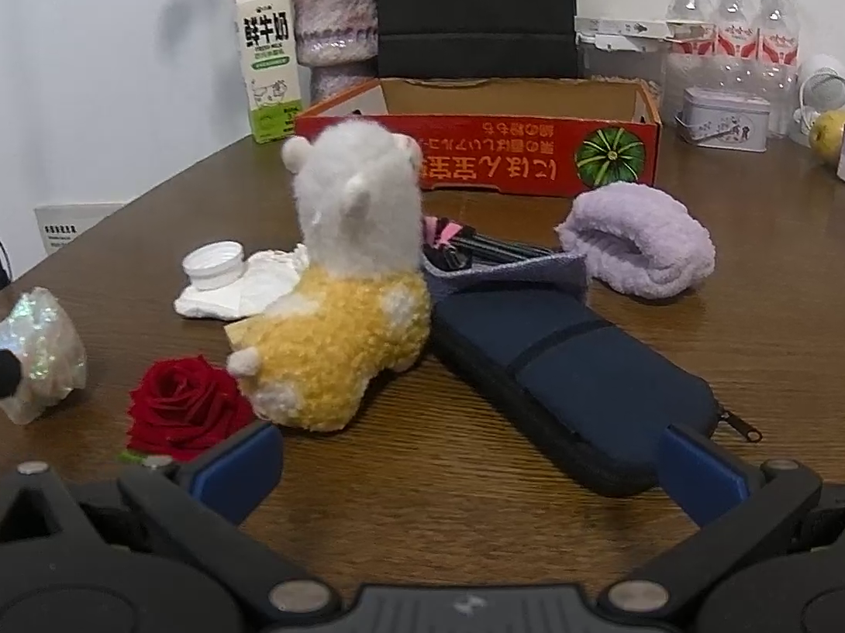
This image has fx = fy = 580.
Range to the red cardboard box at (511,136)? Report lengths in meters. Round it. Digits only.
0.47
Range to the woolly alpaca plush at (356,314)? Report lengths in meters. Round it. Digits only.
0.23
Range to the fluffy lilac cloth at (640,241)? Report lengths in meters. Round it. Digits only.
0.31
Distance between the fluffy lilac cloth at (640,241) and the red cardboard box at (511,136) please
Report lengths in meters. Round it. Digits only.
0.19
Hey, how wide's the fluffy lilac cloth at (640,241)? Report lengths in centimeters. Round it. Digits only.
6
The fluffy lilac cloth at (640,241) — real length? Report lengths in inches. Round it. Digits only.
4
